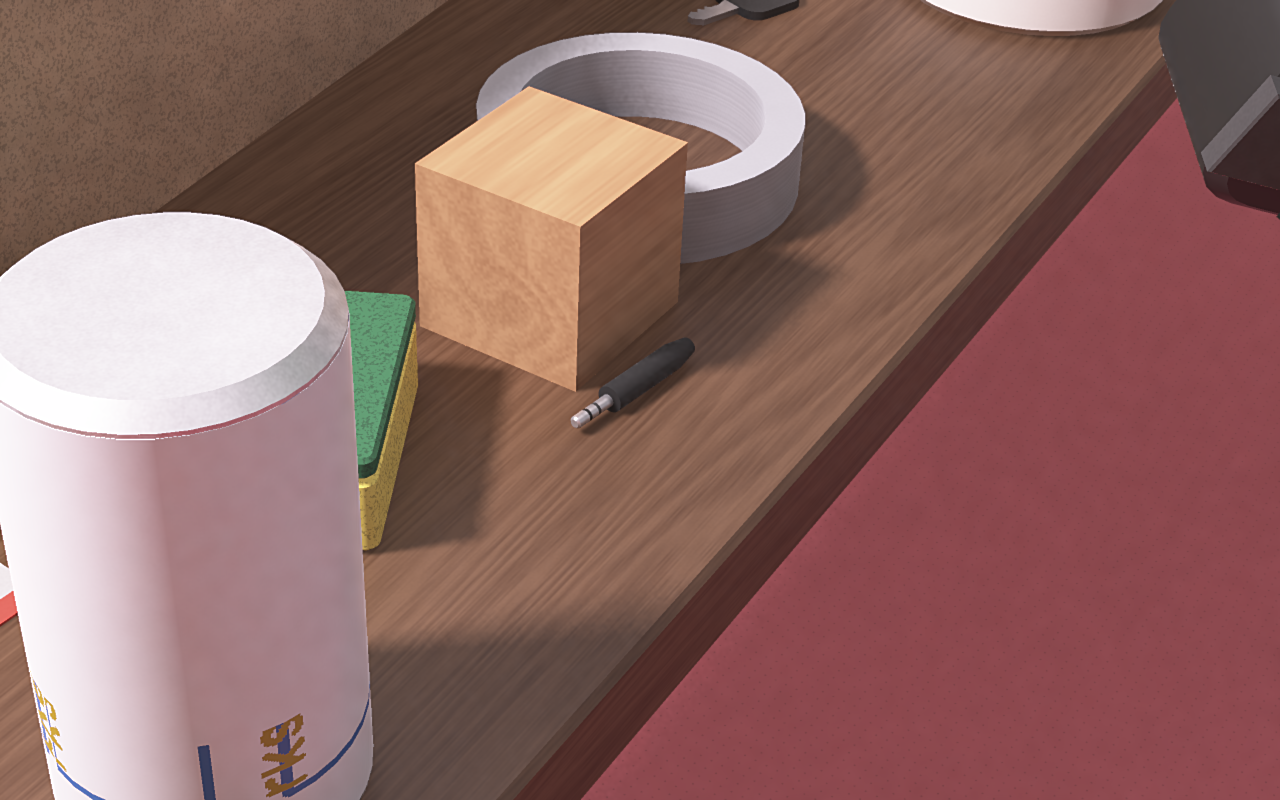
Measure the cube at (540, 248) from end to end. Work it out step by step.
Actual size ≈ 7.3 cm
Edges: (501, 360), (590, 108)
Apparent size = √((590 - 501)² + (360 - 108)²) = 267 px
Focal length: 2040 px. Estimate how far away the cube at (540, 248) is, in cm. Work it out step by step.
Depth = focal length · actual size / apparent size = 2040 · 7.3 / 267 = 55.8 cm
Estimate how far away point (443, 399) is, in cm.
53.9
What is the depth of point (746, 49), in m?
0.704
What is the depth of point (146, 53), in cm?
57.9
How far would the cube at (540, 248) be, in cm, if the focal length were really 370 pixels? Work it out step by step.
Depth = focal length · actual size / apparent size = 370 · 7.3 / 267 = 10.1 cm
